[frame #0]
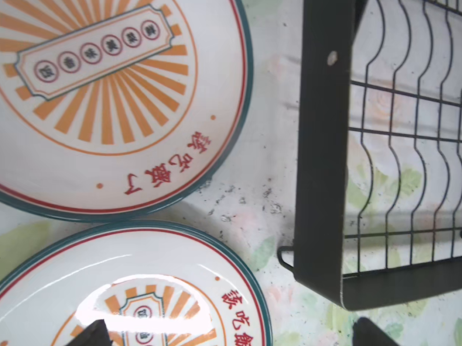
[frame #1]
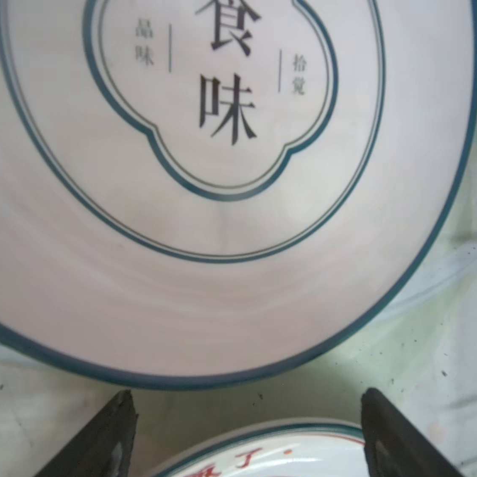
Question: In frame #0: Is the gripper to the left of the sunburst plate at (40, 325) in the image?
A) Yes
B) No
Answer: B

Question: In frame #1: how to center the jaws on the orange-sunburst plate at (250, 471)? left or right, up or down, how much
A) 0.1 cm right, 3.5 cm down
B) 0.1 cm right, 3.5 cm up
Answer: A

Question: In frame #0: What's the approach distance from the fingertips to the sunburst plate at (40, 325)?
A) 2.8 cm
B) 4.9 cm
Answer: B

